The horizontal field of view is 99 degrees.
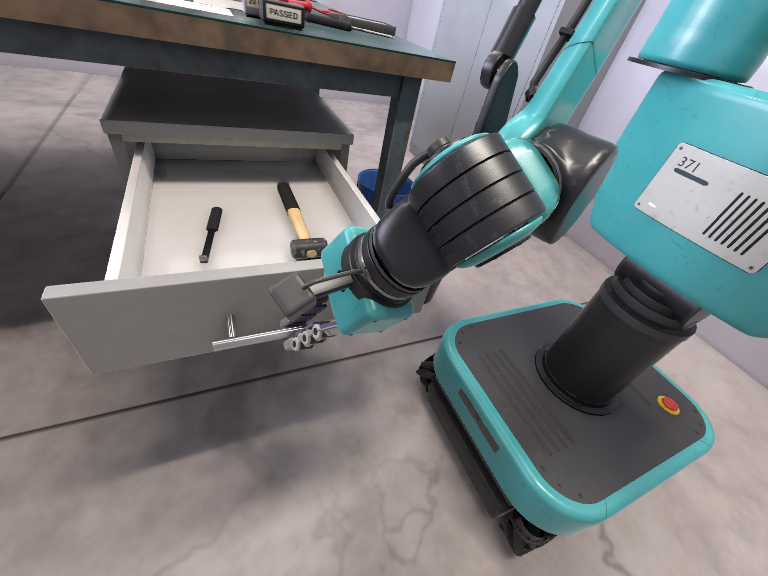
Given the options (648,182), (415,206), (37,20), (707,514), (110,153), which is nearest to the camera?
(415,206)

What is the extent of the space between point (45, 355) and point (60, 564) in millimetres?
498

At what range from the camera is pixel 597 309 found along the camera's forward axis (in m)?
0.645

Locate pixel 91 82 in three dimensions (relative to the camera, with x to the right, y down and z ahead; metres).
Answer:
(-2.028, -1.424, 2.295)

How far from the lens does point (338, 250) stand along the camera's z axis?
27.9 cm

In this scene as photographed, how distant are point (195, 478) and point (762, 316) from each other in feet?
3.263

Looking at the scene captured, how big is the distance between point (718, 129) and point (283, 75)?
0.619 meters

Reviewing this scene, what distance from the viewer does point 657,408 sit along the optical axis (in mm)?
761

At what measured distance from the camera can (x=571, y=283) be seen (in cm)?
153.4

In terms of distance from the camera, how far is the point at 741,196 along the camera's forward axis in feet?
1.379

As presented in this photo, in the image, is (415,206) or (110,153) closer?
(415,206)

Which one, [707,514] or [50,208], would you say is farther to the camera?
[50,208]

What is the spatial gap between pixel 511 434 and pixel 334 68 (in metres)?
0.734

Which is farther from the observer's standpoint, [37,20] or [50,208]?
[50,208]

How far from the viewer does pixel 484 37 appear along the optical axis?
1667mm

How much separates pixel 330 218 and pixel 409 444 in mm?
589

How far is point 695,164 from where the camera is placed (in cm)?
45.7

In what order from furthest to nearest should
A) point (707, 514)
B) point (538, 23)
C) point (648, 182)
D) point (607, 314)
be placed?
point (538, 23)
point (707, 514)
point (607, 314)
point (648, 182)

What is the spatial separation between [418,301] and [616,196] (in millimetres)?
391

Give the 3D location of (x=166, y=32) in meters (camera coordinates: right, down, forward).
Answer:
(-0.275, -0.323, 0.418)

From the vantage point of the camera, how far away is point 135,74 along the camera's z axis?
70.3cm

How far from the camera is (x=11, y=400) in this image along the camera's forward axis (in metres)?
0.741

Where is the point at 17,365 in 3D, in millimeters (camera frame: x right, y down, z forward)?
(-885, 187, 799)
